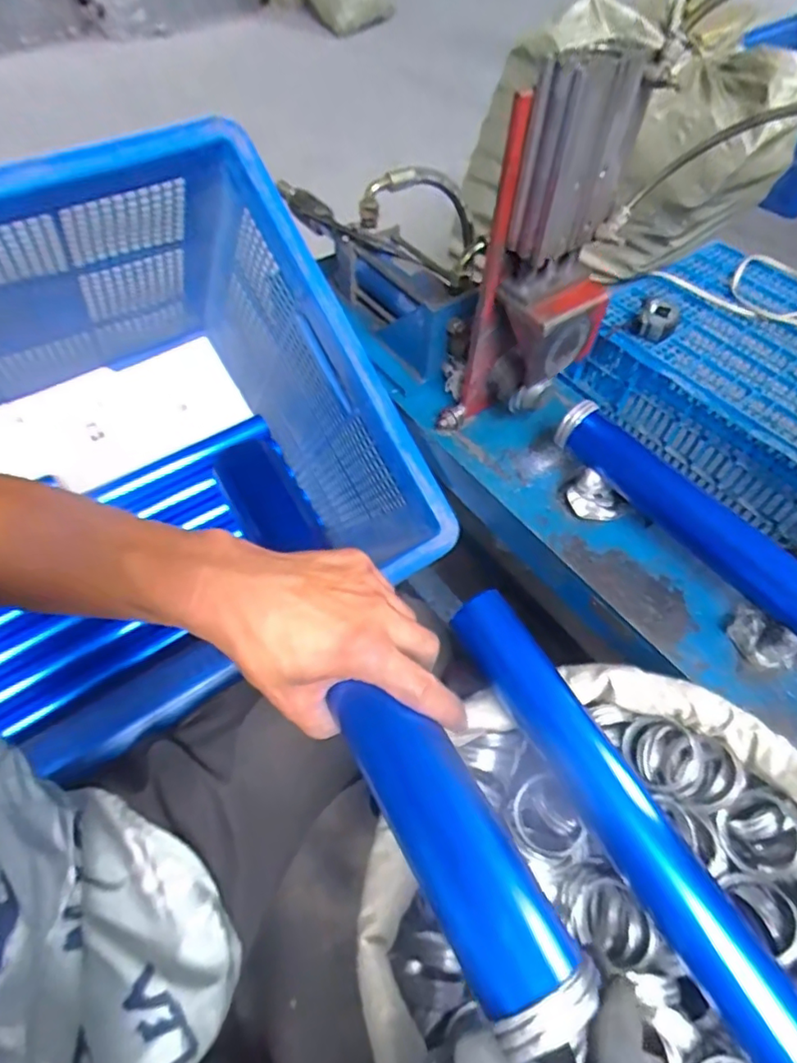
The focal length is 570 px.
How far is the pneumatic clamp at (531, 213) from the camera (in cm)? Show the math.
Edge pixels: (597, 49), (511, 409)
Physical span ~ 34.8 cm
Span in pixels = sqrt((597 - 511)**2 + (409 - 49)**2) = 370 px
Distance = focal length * physical span / span in pixels = 570 * 34.8 / 370 = 53.6 cm
